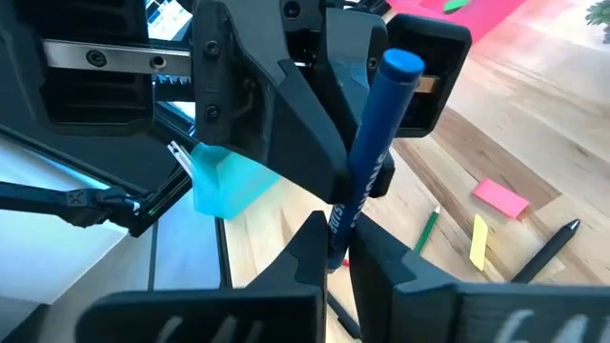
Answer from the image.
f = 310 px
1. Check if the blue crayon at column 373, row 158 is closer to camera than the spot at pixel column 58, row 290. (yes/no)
yes
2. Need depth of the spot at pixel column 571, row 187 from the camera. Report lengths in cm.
27.6 cm
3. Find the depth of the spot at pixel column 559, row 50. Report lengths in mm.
344 mm
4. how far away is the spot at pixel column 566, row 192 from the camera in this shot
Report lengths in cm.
27.6 cm
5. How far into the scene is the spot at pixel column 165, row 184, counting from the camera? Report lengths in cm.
73.6 cm
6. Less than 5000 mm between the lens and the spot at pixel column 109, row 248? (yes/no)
yes
